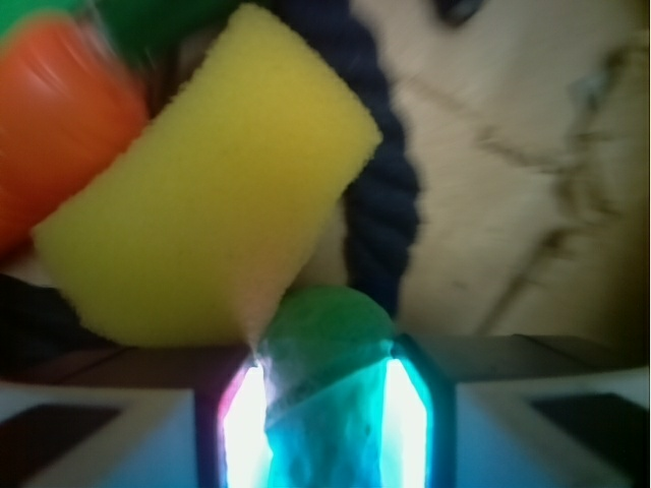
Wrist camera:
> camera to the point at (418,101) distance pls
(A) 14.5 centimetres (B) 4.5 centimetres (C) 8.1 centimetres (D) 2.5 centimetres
(C) 8.1 centimetres
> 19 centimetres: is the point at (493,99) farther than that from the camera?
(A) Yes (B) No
(B) No
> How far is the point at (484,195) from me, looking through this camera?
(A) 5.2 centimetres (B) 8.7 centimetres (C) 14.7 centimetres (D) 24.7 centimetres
(B) 8.7 centimetres
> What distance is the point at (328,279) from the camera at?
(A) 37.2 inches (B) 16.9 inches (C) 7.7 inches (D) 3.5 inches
(D) 3.5 inches
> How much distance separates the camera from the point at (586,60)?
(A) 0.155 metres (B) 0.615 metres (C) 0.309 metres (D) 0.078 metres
(D) 0.078 metres
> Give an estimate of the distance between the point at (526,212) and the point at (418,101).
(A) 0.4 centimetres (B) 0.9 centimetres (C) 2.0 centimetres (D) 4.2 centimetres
(D) 4.2 centimetres
